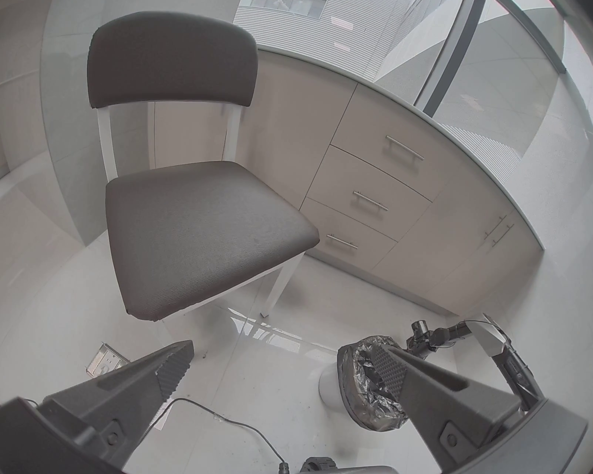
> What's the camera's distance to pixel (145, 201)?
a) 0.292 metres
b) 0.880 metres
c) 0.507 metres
a)
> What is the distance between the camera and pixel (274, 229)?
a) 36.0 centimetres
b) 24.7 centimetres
a)
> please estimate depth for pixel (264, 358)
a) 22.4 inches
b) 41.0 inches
a)
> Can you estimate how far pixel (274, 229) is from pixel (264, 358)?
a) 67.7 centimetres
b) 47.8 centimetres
b)
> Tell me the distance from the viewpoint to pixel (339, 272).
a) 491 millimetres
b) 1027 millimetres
b)
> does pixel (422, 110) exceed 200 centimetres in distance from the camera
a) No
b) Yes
a)
